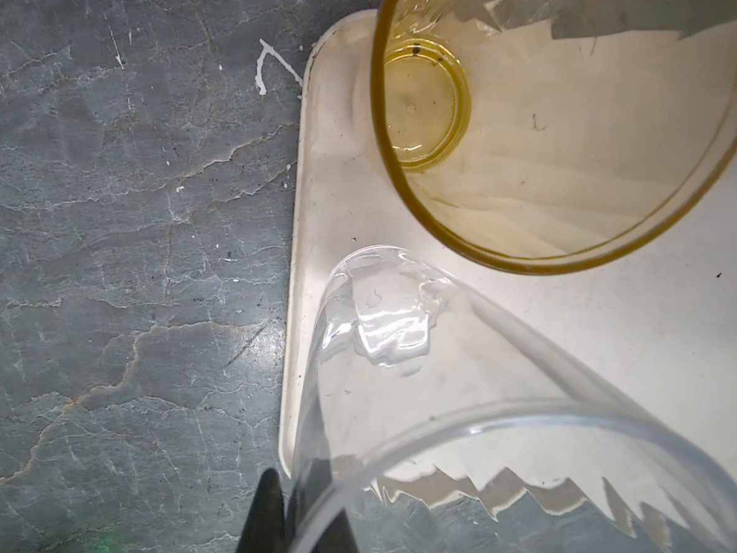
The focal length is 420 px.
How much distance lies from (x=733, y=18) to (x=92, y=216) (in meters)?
0.26

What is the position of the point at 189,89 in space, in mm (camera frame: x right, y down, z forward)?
(-95, -93, 206)

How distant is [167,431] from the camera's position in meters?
0.26

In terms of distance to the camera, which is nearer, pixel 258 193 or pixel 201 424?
pixel 258 193

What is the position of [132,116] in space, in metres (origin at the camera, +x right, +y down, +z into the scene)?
(-0.128, -0.081, 0.204)

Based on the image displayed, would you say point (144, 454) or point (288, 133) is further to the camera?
point (144, 454)

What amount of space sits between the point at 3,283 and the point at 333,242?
0.657 feet

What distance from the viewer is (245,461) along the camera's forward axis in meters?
0.28

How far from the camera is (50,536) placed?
0.27m

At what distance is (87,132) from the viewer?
0.20m

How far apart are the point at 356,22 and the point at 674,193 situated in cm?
15.8

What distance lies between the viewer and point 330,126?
21.9cm

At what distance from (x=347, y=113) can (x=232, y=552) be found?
0.29m

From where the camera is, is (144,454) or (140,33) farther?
(144,454)

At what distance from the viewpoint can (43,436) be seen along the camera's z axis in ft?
0.82

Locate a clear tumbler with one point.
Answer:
(509, 484)

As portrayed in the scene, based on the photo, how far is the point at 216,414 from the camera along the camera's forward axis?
264 millimetres

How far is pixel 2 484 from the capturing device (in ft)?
0.84
